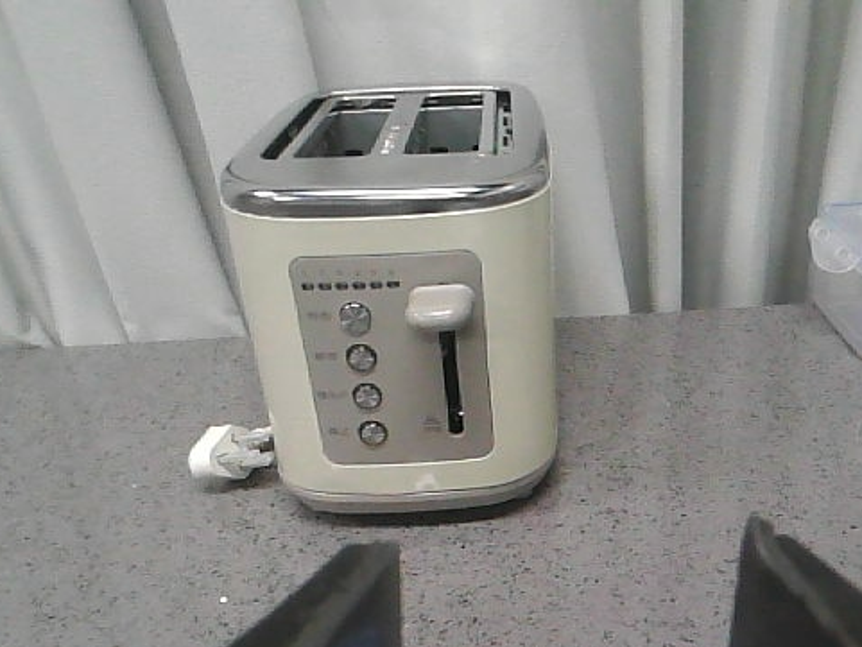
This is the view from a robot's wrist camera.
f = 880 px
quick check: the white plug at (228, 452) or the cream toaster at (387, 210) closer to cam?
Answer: cream toaster
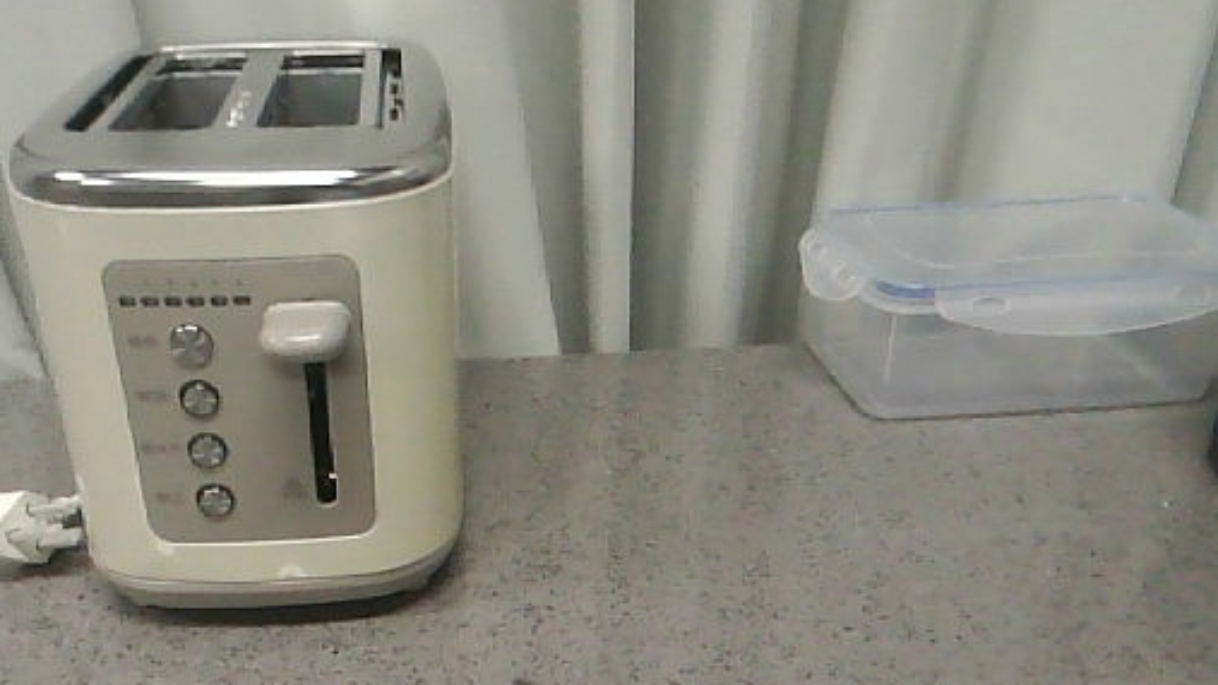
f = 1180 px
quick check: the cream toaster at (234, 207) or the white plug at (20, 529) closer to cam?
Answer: cream toaster
